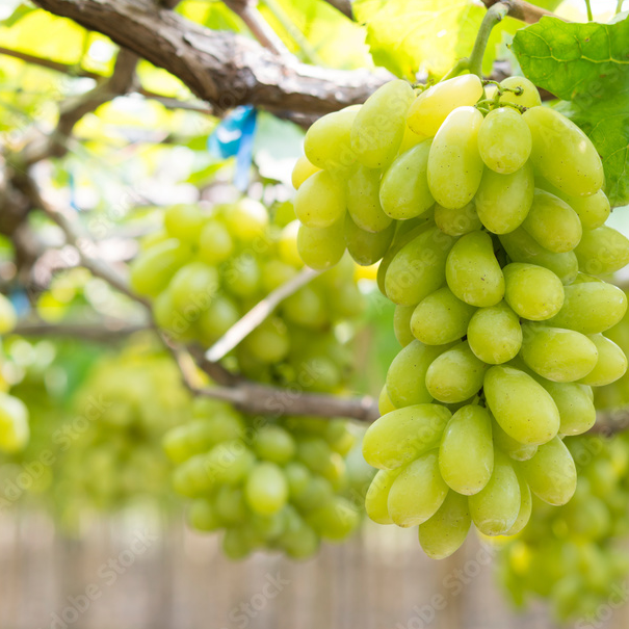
Guess how far the bunch of green grapes near (472, 291) is from the lens. Tell me briefly.
About 17.7 inches.
In the actual world, the bunch of green grapes near (472, 291) is how far from the green grape near (455, 159)? Tell me briefly.
About 2.1 inches apart.
depth of the green grape near (455, 159)
Tell me briefly.
That's 17.3 inches.
